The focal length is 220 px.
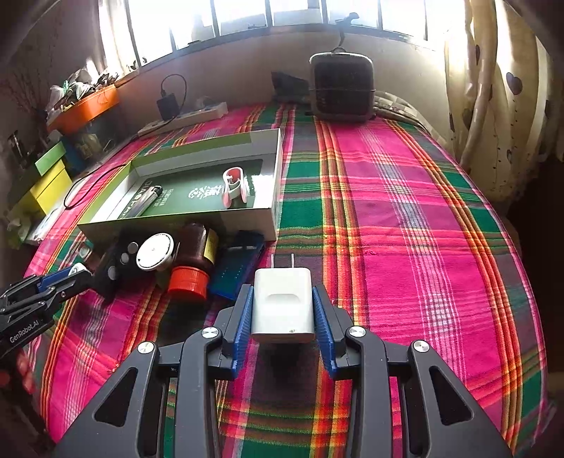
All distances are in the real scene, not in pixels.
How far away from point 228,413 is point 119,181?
32.0cm

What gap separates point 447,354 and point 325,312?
0.097 metres

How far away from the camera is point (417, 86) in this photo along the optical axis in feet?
1.265

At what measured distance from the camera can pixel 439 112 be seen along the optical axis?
0.414m

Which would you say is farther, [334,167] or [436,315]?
[334,167]

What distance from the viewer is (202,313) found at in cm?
13.8

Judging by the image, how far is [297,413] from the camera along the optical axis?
0.090m

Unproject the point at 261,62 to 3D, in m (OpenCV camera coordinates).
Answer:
(-0.050, -0.442, 0.417)

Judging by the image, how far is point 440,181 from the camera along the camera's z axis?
20.8 centimetres

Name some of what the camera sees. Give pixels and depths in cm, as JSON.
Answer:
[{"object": "white plug-in charger", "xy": [282, 306], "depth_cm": 10.9}, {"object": "box", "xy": [176, 225], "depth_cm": 16.3}, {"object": "heater", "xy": [340, 88], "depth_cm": 29.8}, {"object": "blue case", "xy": [236, 267], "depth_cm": 14.6}, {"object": "red-capped brown bottle", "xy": [192, 260], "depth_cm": 13.5}]

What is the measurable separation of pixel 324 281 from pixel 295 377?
2.65 inches

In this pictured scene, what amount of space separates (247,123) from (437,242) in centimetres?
38.6

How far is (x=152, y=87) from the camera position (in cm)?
45.4

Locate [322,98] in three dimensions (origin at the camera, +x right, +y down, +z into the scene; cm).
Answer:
(7.2, -24.2, 31.9)

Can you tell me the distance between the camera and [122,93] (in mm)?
451

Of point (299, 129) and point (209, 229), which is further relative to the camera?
point (299, 129)

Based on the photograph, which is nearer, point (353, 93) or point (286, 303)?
point (286, 303)

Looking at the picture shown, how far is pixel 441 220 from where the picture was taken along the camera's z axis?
16.7cm
